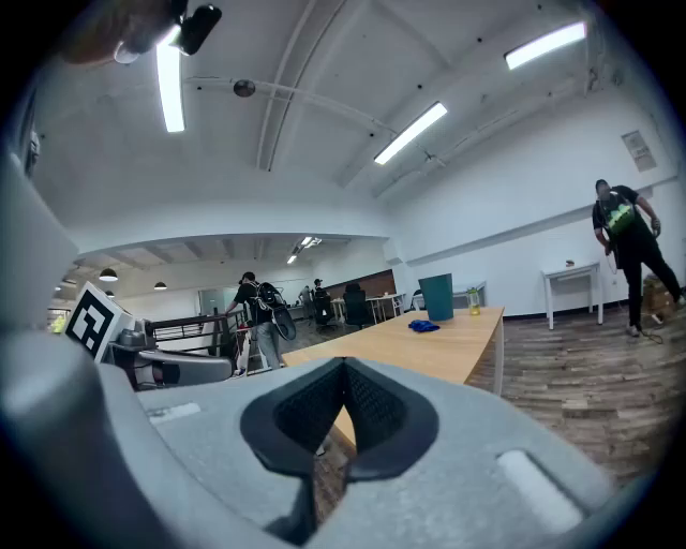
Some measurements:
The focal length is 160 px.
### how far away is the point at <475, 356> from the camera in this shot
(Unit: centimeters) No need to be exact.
41

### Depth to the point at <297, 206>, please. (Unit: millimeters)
2586

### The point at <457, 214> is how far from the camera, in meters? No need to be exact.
2.53

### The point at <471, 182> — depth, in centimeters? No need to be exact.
219

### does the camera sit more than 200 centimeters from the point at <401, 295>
yes

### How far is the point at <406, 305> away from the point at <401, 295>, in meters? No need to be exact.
0.26

